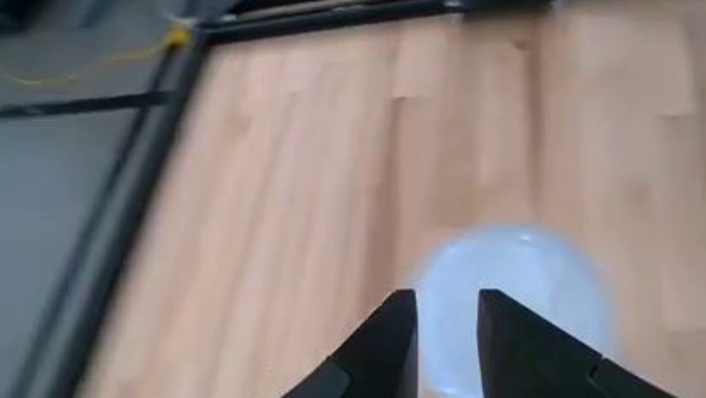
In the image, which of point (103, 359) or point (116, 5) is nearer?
point (103, 359)

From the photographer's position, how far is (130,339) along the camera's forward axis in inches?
20.32

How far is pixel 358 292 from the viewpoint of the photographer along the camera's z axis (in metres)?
0.46

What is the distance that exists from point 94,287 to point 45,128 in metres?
2.07

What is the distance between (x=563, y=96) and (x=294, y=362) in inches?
13.27

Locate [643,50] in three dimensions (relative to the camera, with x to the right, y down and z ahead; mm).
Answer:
(272, -139, 497)

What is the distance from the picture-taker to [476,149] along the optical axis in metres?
0.50

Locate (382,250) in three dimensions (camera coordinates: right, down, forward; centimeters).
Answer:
(2.7, 4.5, 47.7)

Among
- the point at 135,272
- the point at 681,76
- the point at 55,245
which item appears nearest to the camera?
the point at 681,76

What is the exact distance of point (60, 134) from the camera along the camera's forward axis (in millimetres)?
2271

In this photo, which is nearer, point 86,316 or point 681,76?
point 681,76

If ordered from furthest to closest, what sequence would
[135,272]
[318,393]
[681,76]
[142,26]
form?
[142,26] → [135,272] → [681,76] → [318,393]

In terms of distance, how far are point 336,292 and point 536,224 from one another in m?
0.18

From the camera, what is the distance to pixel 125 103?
7.376ft

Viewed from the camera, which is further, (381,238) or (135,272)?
(135,272)

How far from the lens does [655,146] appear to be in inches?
17.42

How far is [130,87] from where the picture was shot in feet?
7.50

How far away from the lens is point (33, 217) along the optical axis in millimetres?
2052

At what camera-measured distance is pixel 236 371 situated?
1.517 ft

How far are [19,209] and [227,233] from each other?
1895 mm

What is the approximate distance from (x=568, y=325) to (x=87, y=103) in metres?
2.43

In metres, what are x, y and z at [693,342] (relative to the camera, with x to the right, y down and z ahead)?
(0.234, 0.098, 0.355)

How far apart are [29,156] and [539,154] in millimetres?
2280
